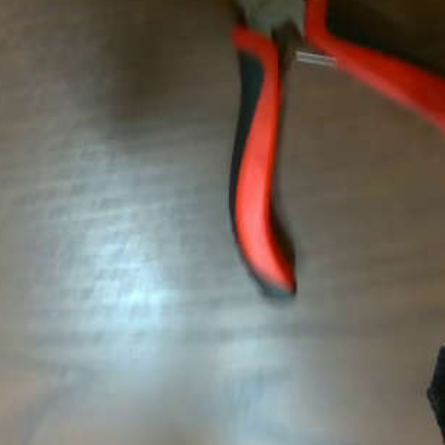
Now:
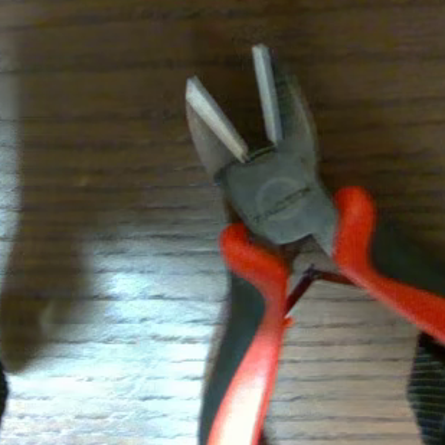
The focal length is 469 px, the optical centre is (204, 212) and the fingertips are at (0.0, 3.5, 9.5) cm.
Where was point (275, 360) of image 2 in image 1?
[278, 118]
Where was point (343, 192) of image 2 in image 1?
out of view
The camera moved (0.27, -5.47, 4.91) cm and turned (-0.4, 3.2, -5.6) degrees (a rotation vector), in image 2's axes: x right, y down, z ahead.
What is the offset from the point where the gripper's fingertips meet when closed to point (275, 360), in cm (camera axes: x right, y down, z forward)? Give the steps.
In image 1: (278, 118)
Lens distortion: small
With the camera's turn undone = (278, 118) rotated by (0.4, -3.2, 5.6) degrees = (260, 122)
Shift in y = 122 − 360 = -238 px
Pixels from centre = 122 − 212 = -90 px
Depth = (focal length × move down − pixels from centre × move ahead) / shift = (469 × (-5.47) − (-90) × 4.91) / (-238) = (-2565.43 − (-441.9)) / (-238) = -2123.53 / (-238) = 8.9 cm
Right of the camera = (x − centre x) × depth / focal length = (275 − 204) × 8.9 / 469 = 1.3 cm
Down from the camera = (y − centre y) × depth / focal length = (360 − 212) × 8.9 / 469 = 2.8 cm
Offset = (right, down, depth) − fingertips = (1.3, 2.8, 8.9) − (0.0, 3.5, 9.5) = (1.3, -0.7, -0.6) cm
Is that point where the fingertips would close? yes
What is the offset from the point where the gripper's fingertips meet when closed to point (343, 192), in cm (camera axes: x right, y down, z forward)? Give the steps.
In image 1: out of view, so can't triangulate
Estimated depth ≈ 7.8 cm
Right of the camera = (x − centre x) × depth / focal length = (343 − 204) × 7.8 / 469 = 2.3 cm
Down from the camera = (y − centre y) × depth / focal length = (192 − 212) × 7.8 / 469 = -0.3 cm
Offset = (right, down, depth) − fingertips = (2.3, -0.3, 7.8) − (0.0, 3.5, 9.5) = (2.3, -3.8, -1.7) cm
Is that point where the fingertips would close? no
